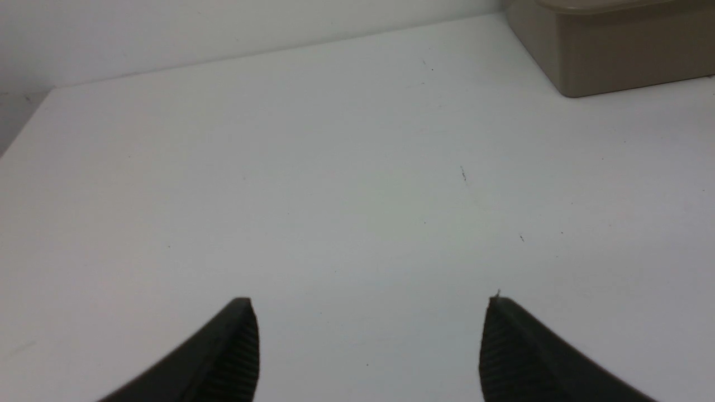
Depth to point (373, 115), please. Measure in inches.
17.1in
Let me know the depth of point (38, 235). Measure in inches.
14.4in
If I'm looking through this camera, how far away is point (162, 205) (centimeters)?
37.5cm
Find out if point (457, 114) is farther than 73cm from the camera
No
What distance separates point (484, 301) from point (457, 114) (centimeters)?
19.3cm
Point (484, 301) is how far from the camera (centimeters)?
28.0cm
